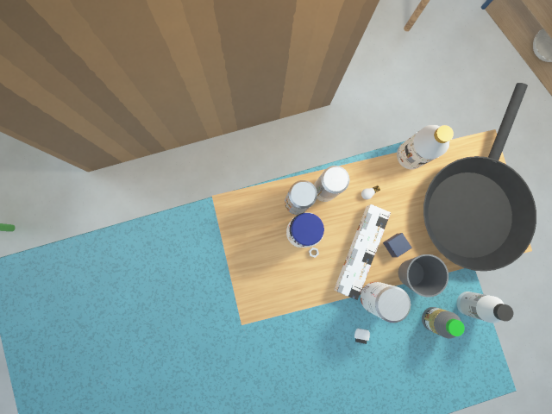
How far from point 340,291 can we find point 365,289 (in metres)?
0.056

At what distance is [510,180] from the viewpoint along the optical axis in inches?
34.84

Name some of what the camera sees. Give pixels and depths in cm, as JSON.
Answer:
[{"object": "cup", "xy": [424, 275], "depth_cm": 87.5}]

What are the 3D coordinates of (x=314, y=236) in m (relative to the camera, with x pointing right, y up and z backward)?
(0.071, -0.055, -0.760)

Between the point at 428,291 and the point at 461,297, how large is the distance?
102mm

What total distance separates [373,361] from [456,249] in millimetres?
298

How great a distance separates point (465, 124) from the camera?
5.622 ft

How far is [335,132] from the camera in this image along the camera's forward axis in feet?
5.542

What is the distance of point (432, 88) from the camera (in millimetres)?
1725

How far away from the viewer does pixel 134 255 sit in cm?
86.5

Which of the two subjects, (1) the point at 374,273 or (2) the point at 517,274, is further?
(2) the point at 517,274

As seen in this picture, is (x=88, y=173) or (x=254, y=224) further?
(x=88, y=173)

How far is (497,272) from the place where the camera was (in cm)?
165.2

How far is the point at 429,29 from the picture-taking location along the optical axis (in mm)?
1753

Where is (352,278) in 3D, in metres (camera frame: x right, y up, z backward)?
(0.155, -0.145, -0.840)

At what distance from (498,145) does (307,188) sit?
1.433ft

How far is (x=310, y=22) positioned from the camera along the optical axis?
1000 millimetres

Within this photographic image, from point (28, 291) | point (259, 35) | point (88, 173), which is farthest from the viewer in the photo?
point (88, 173)
